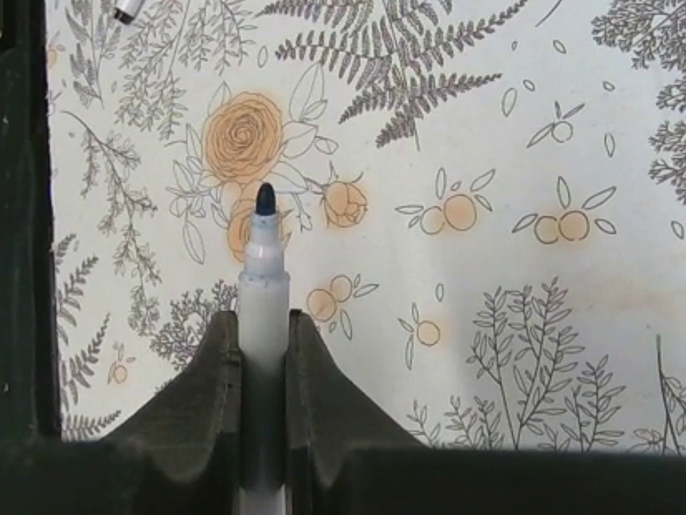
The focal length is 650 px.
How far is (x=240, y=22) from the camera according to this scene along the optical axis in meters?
0.280

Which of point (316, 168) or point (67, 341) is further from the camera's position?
point (67, 341)

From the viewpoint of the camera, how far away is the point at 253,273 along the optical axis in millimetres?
115

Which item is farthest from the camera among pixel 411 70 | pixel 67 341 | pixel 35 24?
pixel 35 24

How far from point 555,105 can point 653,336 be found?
7.9 centimetres

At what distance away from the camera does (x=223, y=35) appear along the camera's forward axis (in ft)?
0.928

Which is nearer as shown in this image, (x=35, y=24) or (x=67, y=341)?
(x=67, y=341)

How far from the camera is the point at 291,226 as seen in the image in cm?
25.6

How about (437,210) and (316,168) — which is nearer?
(437,210)

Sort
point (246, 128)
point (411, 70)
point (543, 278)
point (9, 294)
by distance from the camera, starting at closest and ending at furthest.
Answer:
1. point (543, 278)
2. point (411, 70)
3. point (246, 128)
4. point (9, 294)

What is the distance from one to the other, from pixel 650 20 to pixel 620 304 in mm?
90

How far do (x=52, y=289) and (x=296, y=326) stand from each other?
219 mm

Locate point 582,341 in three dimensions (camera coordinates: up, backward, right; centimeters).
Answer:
(-2.6, -20.9, 7.3)

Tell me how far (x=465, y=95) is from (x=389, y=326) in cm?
8.6

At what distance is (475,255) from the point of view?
0.226m

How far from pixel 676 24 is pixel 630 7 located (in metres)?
0.015

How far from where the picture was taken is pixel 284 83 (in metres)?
0.266

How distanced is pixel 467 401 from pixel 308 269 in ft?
0.246

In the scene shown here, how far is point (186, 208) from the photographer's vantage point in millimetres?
278

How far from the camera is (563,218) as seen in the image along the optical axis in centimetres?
21.6

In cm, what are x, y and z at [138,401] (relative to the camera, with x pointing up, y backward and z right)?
(-6.2, -27.4, -8.8)

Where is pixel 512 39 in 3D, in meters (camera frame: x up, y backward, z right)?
(0.076, -0.231, 0.058)

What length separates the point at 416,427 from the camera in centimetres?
22.6
